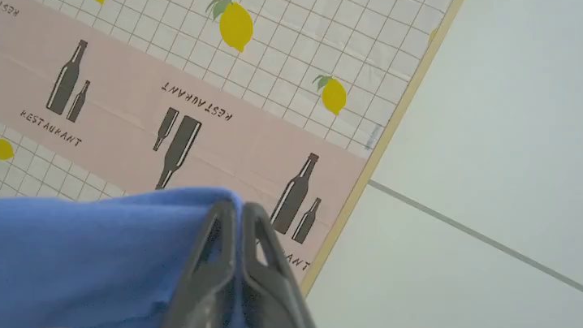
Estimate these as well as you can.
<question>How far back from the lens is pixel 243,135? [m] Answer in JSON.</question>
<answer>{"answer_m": 0.864}</answer>
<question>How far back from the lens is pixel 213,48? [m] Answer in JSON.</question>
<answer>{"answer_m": 0.867}</answer>
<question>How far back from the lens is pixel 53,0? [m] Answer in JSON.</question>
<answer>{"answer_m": 0.872}</answer>
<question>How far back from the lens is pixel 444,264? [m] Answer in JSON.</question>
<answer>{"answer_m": 1.031}</answer>
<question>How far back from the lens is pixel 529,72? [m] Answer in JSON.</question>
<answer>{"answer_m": 1.038}</answer>
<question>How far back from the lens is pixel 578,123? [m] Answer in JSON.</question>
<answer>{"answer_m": 1.038}</answer>
